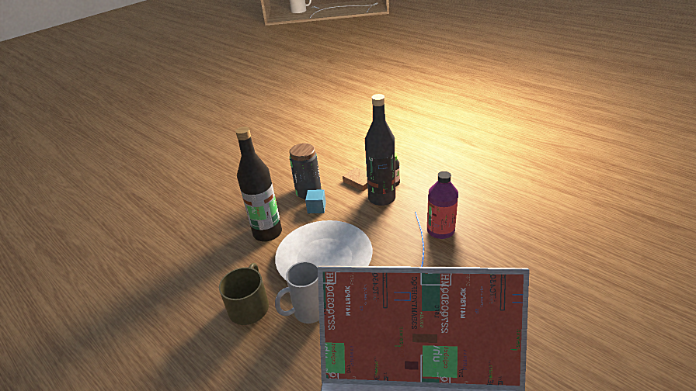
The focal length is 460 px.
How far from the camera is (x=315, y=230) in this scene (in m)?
1.158

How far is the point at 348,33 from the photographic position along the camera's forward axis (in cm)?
235.2

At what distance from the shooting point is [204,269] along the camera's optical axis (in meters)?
1.098

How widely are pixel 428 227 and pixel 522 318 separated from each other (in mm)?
390

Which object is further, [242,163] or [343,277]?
[242,163]

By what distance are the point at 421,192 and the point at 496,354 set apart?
56.0 centimetres

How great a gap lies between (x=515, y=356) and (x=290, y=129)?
3.541ft

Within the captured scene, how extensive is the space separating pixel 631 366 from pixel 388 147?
2.187 feet

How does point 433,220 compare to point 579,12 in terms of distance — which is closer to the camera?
point 433,220

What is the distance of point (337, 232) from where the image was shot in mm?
1151

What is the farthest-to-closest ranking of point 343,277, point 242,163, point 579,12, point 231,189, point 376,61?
1. point 579,12
2. point 376,61
3. point 231,189
4. point 242,163
5. point 343,277

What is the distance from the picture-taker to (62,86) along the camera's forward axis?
2.077m

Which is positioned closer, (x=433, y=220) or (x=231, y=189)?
(x=433, y=220)

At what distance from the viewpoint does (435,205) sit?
1.066 meters

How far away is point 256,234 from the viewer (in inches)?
45.32

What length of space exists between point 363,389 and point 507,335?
10.61 inches

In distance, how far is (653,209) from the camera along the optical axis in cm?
114.7

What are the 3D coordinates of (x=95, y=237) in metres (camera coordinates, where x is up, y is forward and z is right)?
(-0.113, 1.221, -0.673)

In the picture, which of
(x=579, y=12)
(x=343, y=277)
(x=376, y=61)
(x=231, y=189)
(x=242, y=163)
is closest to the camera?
(x=343, y=277)

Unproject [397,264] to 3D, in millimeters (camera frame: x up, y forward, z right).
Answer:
(-159, 1065, 114)

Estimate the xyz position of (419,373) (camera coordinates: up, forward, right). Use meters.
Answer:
(-0.314, 0.808, 0.126)

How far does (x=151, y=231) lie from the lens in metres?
1.224

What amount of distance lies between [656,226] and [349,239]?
2.415 feet
